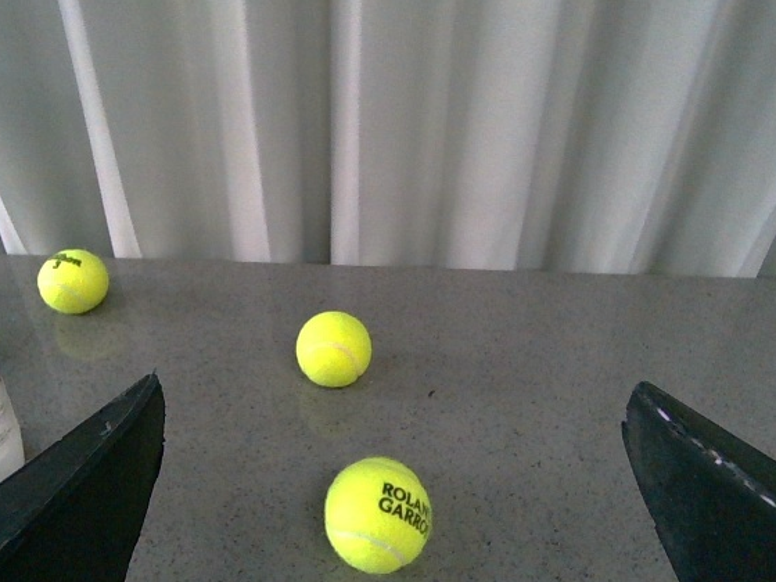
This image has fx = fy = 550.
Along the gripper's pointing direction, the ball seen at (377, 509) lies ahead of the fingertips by 13.4 cm.
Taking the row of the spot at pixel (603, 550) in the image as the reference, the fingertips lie above it.
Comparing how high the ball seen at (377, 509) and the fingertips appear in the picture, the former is lower.
